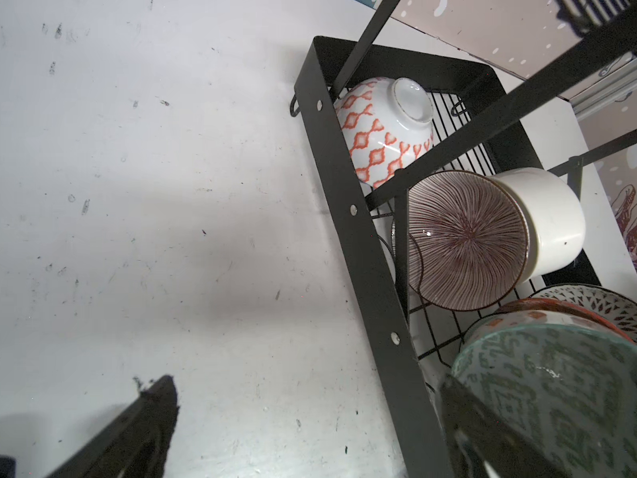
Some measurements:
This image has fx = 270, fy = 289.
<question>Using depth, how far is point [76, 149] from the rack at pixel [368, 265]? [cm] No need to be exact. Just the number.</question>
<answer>24</answer>
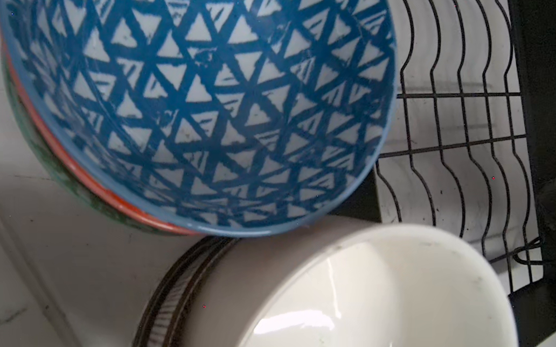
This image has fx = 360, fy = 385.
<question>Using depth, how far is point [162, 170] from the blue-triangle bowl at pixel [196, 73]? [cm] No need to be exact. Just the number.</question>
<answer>4</answer>
